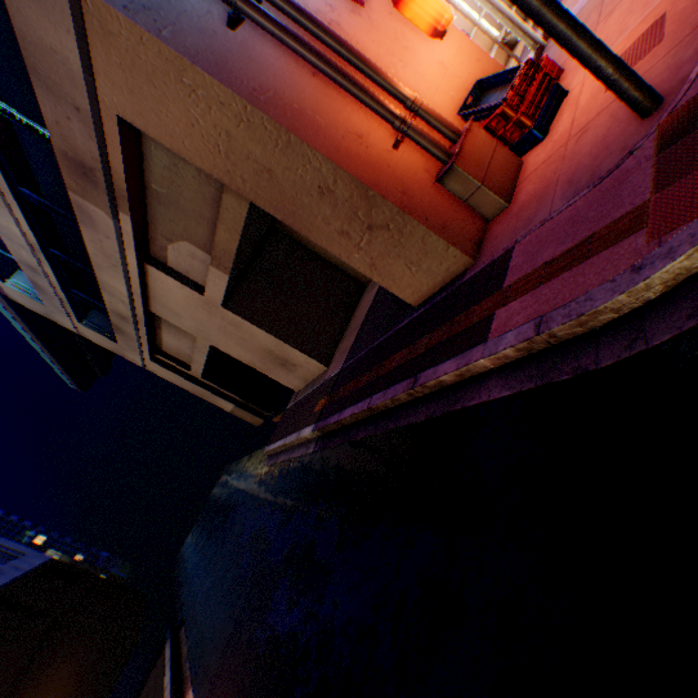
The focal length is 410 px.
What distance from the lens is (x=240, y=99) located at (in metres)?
5.12

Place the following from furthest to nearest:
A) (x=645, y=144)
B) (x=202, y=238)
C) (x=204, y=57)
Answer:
(x=202, y=238) → (x=204, y=57) → (x=645, y=144)

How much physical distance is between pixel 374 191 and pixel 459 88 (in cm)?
305

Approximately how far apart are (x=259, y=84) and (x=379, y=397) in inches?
177

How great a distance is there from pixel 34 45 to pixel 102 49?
125 centimetres

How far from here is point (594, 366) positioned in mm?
3059

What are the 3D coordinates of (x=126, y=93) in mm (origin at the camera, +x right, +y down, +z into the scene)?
(-3035, -3477, 5738)

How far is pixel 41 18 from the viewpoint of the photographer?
5.28 meters

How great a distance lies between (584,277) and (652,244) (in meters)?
0.55

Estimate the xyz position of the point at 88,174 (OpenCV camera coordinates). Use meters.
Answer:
(-4.81, -3.20, 7.71)

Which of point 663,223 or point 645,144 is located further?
point 645,144

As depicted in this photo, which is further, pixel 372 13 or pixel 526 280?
pixel 372 13

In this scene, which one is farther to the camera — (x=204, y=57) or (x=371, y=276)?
(x=371, y=276)

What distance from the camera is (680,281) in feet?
9.02

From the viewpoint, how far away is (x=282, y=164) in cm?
569

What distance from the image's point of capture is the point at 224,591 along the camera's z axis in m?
9.37

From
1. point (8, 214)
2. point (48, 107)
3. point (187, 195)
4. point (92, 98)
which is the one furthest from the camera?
point (8, 214)

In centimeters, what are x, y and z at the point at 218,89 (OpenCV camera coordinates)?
(-160, -315, 512)

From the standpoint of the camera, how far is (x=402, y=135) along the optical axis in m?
5.68

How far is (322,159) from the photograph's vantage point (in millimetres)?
5362

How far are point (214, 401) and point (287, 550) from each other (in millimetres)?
13017

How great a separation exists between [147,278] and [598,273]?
1098 cm

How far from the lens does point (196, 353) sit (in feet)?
49.2
